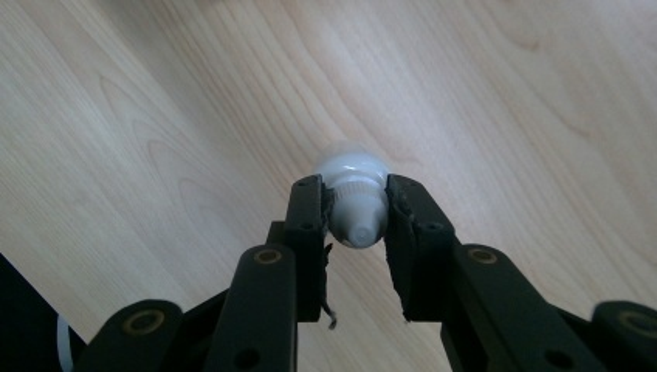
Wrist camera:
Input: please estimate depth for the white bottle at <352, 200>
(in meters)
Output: The camera is separated from the white bottle at <352, 200> by 0.098 m.
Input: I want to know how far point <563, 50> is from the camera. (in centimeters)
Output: From the viewpoint of this photo, point <563, 50> is 19.9 cm away.
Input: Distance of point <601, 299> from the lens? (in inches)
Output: The depth of point <601, 299> is 8.9 in.
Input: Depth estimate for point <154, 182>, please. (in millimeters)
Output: Looking through the camera, point <154, 182> is about 209 mm away.
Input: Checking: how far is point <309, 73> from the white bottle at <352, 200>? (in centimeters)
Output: From point <309, 73> to the white bottle at <352, 200> it is 12.4 cm.
